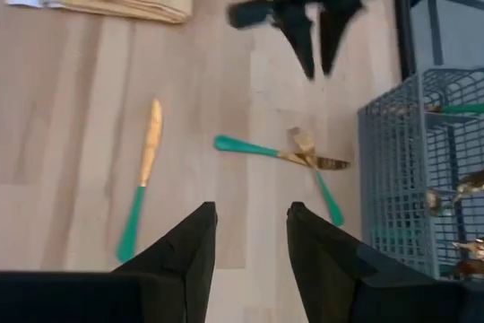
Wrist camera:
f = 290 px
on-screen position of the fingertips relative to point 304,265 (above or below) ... above
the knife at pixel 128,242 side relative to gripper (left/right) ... left
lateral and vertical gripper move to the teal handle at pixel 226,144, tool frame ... left by 1 cm, down by 7 cm
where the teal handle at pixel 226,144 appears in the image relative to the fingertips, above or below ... above
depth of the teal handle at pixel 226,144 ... 43 cm
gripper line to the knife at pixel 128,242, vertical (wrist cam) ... down by 17 cm
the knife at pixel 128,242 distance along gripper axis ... 21 cm
